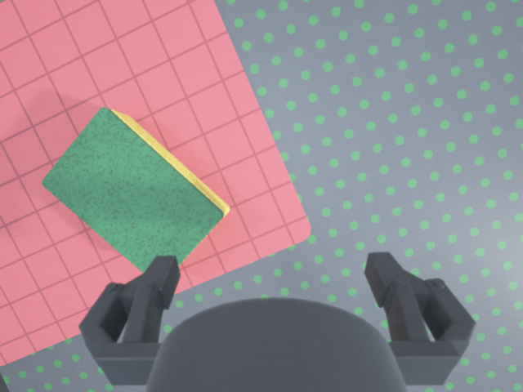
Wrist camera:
Q1. Tell me the up/down offset of the sponge relative to the end effector's line of sight in the wrist image.
A1. Up: 1.7 cm

Q2. How far left or right should I steer the arm to line up with the sponge?
A2. Left: 9.0 cm

Q3. sideways offset pixel (97, 202) vs gripper
A3. Left: 11.5 cm

